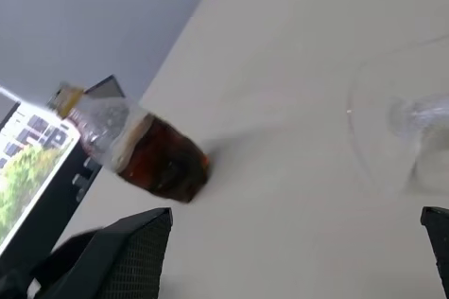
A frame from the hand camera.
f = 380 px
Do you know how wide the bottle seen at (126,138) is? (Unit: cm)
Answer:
Looks like 6.1 centimeters.
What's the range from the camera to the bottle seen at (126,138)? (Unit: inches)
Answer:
Maybe 12.7 inches.
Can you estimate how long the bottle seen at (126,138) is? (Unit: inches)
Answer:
That's around 5.9 inches.
